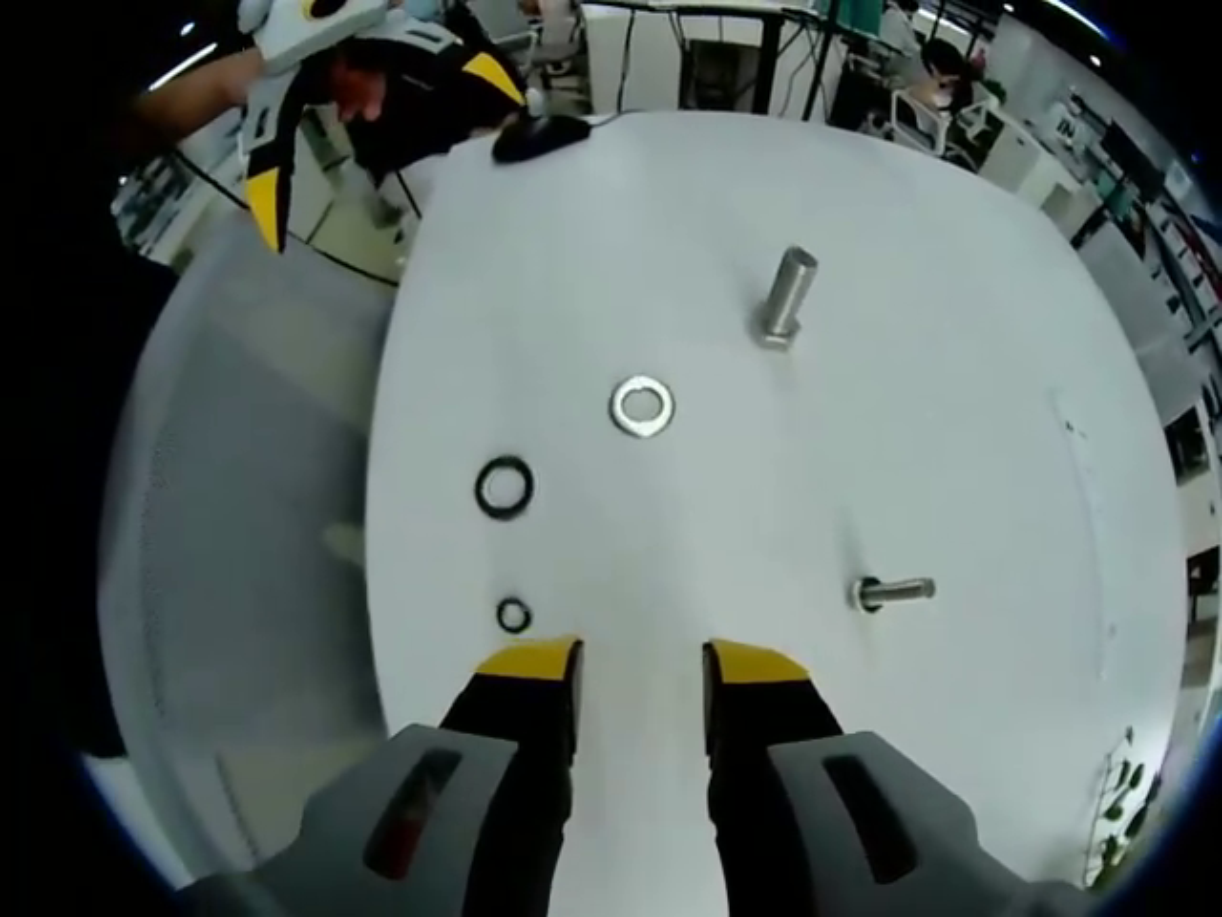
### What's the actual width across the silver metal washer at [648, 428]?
about 0.03 m

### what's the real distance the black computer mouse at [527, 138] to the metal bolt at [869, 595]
about 0.47 m

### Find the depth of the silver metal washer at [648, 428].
about 0.21 m

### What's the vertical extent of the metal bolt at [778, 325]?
about 0.07 m

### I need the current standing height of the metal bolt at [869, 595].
about 0.06 m

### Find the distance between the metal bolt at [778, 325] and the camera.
about 0.21 m

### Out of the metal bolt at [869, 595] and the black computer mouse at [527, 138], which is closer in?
the metal bolt

